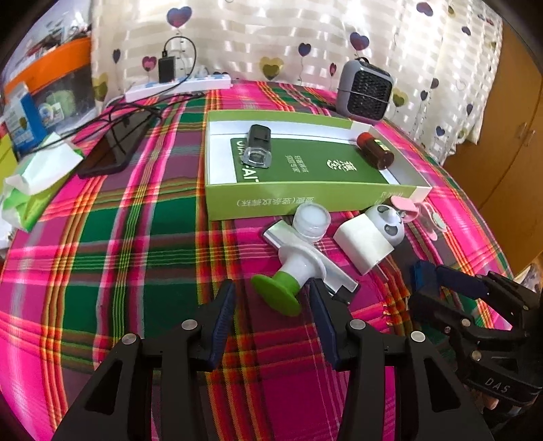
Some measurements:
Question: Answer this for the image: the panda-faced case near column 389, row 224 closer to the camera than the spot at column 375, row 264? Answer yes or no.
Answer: no

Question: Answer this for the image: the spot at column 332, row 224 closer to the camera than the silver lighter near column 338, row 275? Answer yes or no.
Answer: no

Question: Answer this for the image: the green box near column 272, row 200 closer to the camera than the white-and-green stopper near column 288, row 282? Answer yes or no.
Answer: no

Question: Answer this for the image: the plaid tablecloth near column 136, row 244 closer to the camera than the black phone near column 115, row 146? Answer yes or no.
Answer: yes

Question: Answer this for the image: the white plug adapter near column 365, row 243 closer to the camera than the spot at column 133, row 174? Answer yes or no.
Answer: yes

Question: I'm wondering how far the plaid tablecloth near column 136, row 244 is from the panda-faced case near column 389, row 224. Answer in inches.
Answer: Best guess: 8.0 inches.

